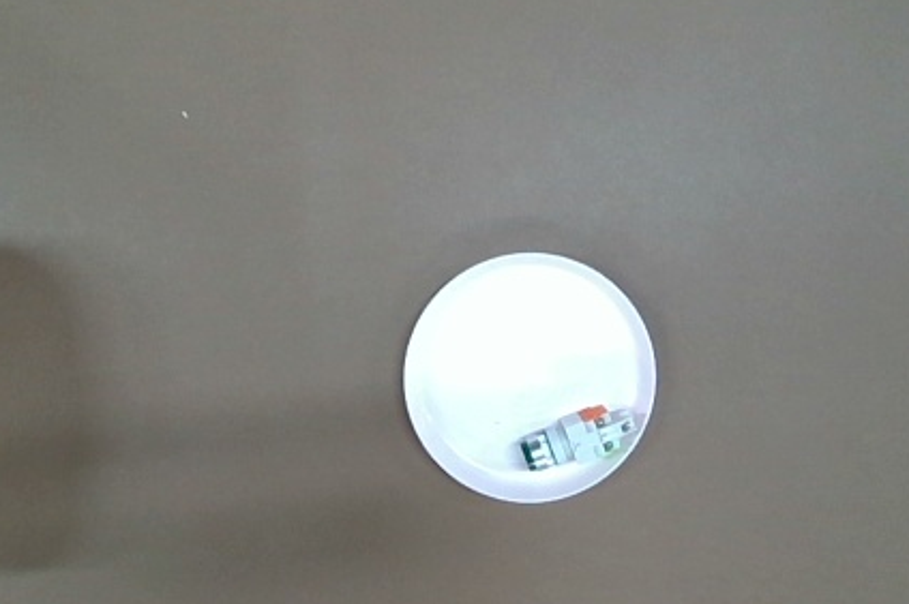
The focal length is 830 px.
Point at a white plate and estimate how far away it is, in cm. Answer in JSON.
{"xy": [530, 339], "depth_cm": 61.8}
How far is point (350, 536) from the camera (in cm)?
64.1
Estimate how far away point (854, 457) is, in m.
0.629
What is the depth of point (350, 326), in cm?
62.5
